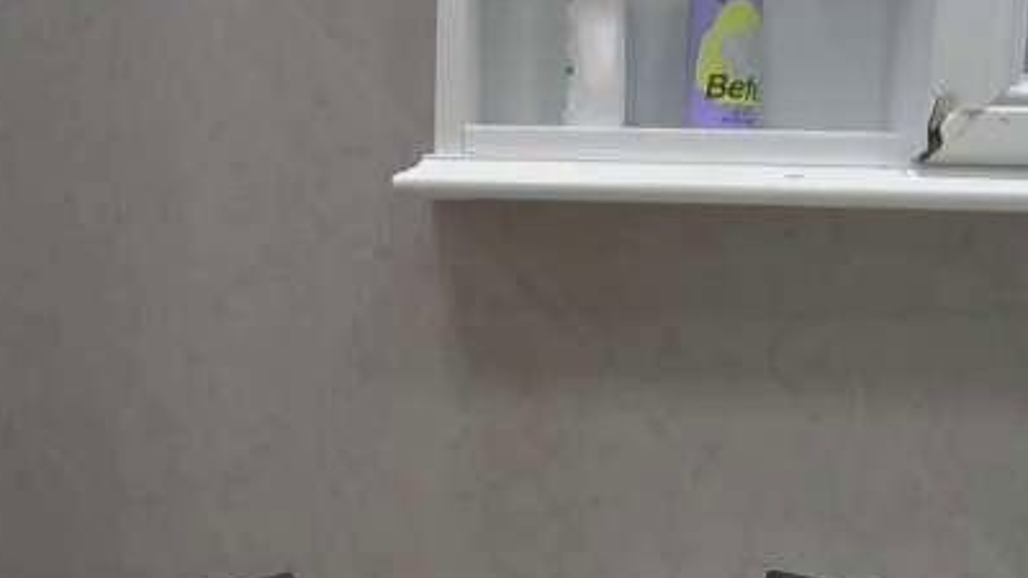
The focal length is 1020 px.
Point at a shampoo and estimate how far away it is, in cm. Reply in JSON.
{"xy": [726, 32], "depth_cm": 60.2}
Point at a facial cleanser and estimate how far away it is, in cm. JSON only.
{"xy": [597, 11], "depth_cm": 61.4}
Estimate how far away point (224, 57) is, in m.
0.708
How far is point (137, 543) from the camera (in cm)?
76.7
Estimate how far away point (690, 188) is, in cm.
55.3
